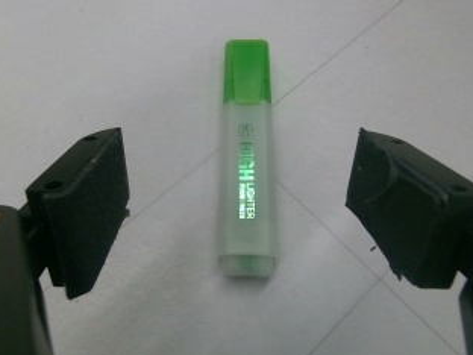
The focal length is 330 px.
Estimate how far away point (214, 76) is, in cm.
18.1
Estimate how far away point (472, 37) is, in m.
0.182
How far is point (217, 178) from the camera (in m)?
0.159
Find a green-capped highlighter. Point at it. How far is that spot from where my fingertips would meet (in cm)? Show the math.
Where the fingertips would meet: at (231, 167), depth ≈ 10.8 cm
Green-capped highlighter: at (249, 219), depth ≈ 13.6 cm
Ahead = object depth - fingertip depth = 13.6 - 10.8 = 2.8 cm
Right of the fingertips ≈ 0.9 cm
Down from the fingertips ≈ 2.0 cm
Total distance = √(ahead² + right² + down²) = √(2.8² + 0.9² + 2.0²) = 3.6 cm
